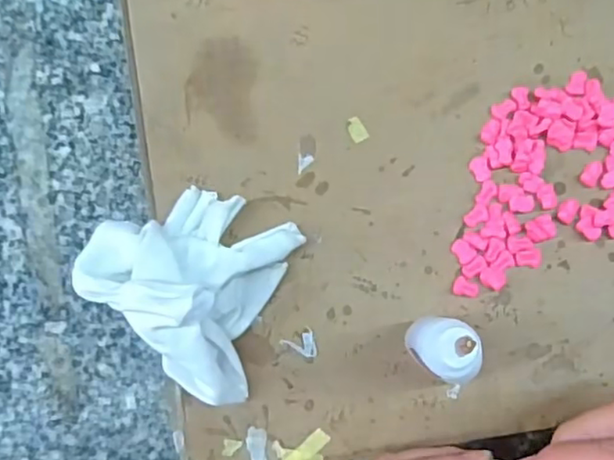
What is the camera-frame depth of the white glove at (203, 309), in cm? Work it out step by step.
Opposite edges: (91, 235), (258, 317)
True size parallel to the image plane ~ 8.3 cm
Apparent size = sqrt((258 - 91)**2 + (317 - 235)**2) = 186 px
Focal length ~ 620 px
Distance from the camera = focal length * true size / apparent size = 620 * 8.3 / 186 = 27.7 cm
